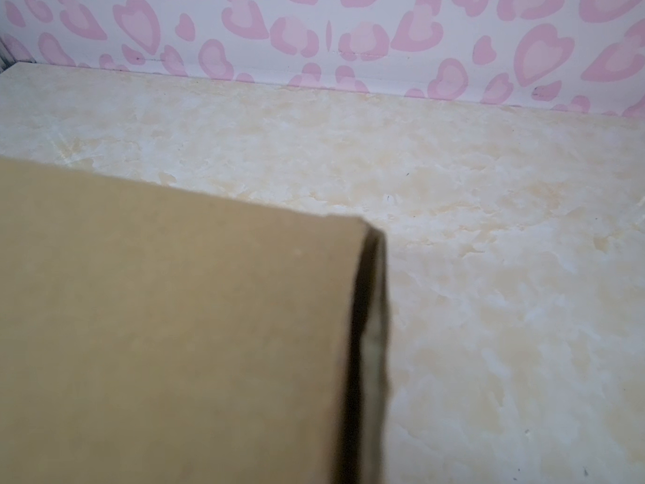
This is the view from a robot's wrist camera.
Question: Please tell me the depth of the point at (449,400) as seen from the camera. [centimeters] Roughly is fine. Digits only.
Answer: 23

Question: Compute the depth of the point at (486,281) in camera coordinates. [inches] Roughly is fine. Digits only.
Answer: 12

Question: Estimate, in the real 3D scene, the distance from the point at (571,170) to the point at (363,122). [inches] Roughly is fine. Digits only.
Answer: 11

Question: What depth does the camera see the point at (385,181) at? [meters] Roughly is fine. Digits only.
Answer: 0.38

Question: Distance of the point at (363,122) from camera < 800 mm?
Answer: yes

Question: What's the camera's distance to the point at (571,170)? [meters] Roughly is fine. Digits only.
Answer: 0.39

